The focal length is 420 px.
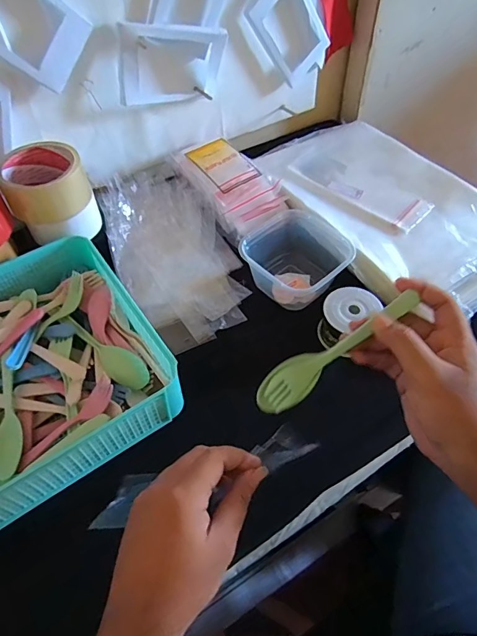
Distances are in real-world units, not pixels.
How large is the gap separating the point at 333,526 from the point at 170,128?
80.7 cm

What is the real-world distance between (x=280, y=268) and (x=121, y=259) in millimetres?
214

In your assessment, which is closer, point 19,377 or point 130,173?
point 19,377

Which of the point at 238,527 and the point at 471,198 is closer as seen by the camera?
the point at 238,527

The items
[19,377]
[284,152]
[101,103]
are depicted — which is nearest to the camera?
[19,377]

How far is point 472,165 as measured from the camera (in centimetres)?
150.1

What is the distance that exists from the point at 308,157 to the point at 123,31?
31.2 centimetres

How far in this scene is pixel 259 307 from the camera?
53.5 centimetres

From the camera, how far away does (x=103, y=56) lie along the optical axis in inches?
20.65

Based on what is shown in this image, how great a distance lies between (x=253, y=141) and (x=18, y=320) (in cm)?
49.8

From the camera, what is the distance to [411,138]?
145.8 cm

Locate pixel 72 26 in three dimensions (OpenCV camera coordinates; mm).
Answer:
(-186, -325, 474)

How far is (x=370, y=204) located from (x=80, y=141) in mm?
409

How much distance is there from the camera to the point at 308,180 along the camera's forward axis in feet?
2.102

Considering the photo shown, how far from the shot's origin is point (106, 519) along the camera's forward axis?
361 millimetres

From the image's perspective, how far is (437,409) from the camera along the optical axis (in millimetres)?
311

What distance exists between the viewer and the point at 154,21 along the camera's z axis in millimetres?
526

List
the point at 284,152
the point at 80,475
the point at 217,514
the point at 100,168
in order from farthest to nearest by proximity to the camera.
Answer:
the point at 284,152 > the point at 100,168 > the point at 80,475 > the point at 217,514

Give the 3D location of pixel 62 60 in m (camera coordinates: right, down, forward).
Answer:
(-0.204, -0.298, 0.491)

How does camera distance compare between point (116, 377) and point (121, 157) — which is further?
point (121, 157)

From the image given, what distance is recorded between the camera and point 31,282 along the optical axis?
1.701ft

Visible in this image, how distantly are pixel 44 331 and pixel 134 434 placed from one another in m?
0.163

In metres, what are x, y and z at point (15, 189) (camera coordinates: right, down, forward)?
(-0.249, -0.143, 0.474)
